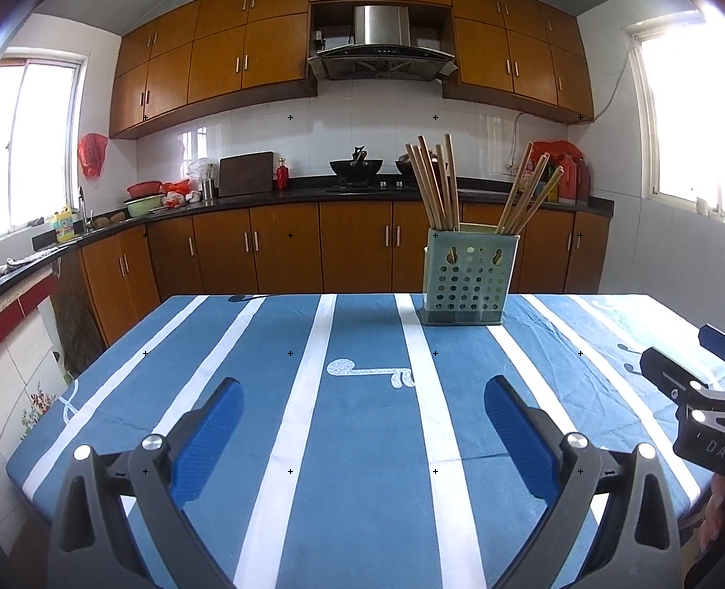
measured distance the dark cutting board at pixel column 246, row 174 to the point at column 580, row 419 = 7.0 ft.
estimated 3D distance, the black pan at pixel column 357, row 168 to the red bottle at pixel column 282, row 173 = 2.0 ft.
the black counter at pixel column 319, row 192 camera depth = 5.0 ft.
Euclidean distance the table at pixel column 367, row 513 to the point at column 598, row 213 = 6.8 ft.
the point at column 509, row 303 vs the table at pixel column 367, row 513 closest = The table at pixel column 367, row 513.
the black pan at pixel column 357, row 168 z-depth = 4.9 ft.
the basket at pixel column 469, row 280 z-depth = 1.3 ft.
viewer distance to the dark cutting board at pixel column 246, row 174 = 5.9 ft.
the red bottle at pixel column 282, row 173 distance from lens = 5.9 ft.
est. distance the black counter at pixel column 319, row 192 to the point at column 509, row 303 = 4.2 ft.
